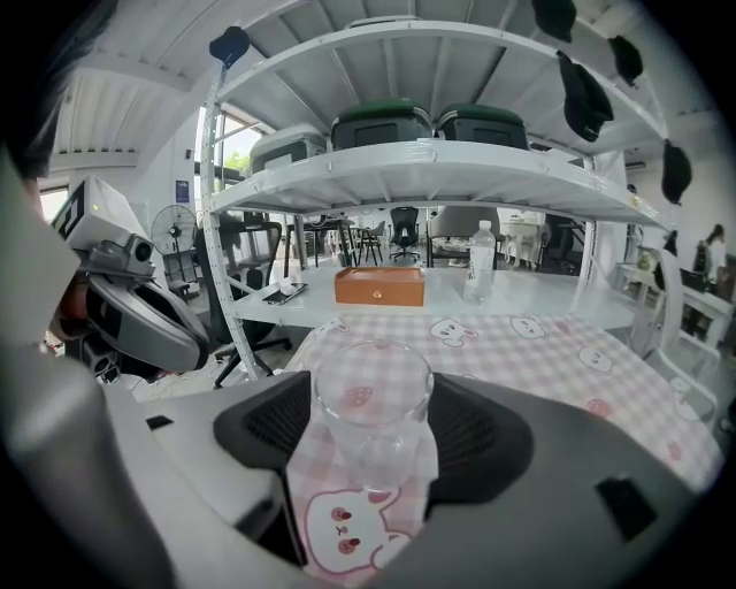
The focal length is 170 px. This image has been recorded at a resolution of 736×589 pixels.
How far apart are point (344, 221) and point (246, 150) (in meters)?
5.08

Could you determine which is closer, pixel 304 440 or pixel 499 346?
pixel 304 440

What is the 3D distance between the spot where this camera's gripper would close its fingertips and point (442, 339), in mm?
251

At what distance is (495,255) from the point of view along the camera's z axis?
104.1cm

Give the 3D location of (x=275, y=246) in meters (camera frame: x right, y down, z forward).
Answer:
(-0.582, -0.266, 0.976)

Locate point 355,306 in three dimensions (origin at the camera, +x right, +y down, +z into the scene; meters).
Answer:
(-0.037, 0.046, 0.465)

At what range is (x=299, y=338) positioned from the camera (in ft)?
4.53

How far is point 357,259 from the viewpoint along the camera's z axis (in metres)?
3.21

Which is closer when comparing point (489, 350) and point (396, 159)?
point (489, 350)

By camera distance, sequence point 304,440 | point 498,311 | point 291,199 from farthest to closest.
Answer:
point 291,199 > point 498,311 > point 304,440

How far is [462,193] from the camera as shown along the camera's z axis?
70.2 cm

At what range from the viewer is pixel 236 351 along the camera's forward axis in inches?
39.11

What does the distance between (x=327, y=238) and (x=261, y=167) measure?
3.91 meters

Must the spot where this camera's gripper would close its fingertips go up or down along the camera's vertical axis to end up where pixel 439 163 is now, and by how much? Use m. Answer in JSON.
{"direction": "up", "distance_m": 0.303}

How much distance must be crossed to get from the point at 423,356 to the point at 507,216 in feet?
12.96

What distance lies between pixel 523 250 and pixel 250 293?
385.5 cm

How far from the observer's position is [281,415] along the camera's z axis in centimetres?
5.9

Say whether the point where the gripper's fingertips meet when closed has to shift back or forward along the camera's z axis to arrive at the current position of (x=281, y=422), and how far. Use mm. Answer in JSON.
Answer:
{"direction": "back", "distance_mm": 48}

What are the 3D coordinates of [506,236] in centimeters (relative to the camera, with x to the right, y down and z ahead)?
(266.8, -104.1, 278.3)

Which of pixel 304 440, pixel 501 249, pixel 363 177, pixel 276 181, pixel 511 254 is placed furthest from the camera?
pixel 501 249

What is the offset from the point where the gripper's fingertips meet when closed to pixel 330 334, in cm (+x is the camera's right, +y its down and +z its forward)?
(-7.5, 4.0, 24.4)

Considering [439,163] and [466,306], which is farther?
[466,306]

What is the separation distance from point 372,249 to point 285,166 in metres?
2.98

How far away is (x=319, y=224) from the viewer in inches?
41.04

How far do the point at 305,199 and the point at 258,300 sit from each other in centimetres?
45.4

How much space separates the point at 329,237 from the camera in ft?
13.85

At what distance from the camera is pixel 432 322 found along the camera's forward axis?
1.209ft
